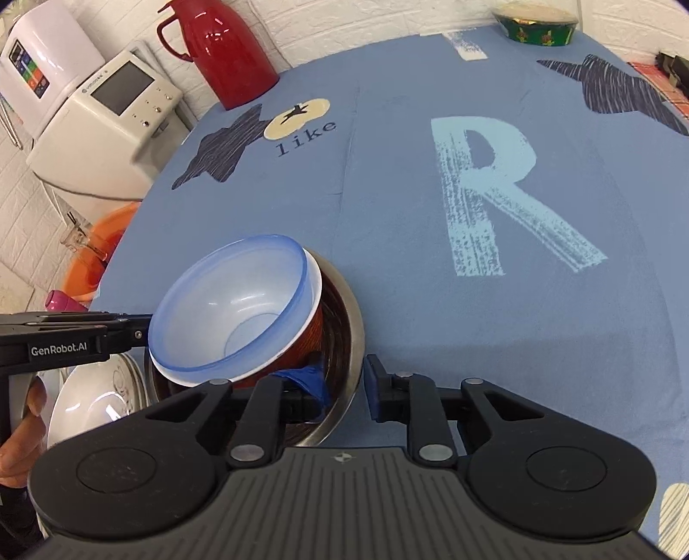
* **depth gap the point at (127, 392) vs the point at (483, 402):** 156 millimeters.
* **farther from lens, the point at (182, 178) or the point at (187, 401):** The point at (182, 178).
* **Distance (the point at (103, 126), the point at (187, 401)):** 710 millimeters.
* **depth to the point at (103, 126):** 477 millimeters.
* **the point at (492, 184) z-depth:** 240 millimeters.
